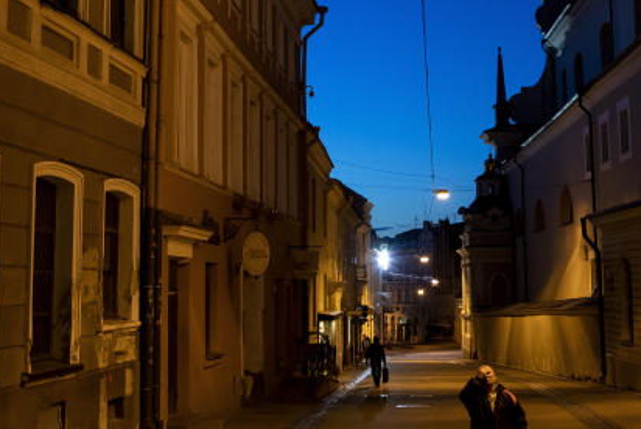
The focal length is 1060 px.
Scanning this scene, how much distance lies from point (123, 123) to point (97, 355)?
314 cm

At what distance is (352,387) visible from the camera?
31.3 meters

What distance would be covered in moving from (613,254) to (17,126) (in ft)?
65.9

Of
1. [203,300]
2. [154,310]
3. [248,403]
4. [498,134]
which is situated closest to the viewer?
[154,310]

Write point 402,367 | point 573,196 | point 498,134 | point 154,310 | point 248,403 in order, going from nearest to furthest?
point 154,310, point 248,403, point 573,196, point 402,367, point 498,134

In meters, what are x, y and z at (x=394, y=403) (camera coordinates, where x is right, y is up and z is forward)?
(1.70, -4.29, 24.48)

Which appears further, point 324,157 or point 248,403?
point 324,157

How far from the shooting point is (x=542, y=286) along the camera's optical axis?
45976mm

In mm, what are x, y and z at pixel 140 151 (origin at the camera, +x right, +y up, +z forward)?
(-2542, 903, 15248)

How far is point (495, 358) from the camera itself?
48.1 metres

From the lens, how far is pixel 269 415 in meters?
20.6

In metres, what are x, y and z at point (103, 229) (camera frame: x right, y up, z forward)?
(-2.77, -0.18, 13.87)

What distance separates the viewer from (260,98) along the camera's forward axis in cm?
2512

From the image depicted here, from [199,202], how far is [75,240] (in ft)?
19.4

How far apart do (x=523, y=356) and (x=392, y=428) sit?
2419 cm

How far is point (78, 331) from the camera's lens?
12.9 m

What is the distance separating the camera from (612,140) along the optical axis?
31914mm

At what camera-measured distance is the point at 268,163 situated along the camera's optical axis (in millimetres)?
26366

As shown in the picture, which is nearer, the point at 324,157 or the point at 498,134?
the point at 324,157

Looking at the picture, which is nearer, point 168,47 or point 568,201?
point 168,47

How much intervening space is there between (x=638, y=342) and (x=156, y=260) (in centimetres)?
1535

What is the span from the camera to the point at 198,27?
18.4 metres

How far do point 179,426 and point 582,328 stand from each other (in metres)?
18.1
